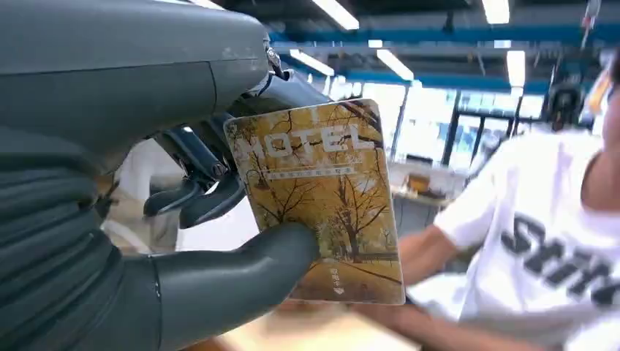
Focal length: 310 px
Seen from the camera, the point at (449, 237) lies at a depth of 59.2 cm.
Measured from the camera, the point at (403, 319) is 51.1 cm away.
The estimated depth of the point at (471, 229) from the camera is 57.9 cm.
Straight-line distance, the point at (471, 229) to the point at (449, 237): 4.2 cm.
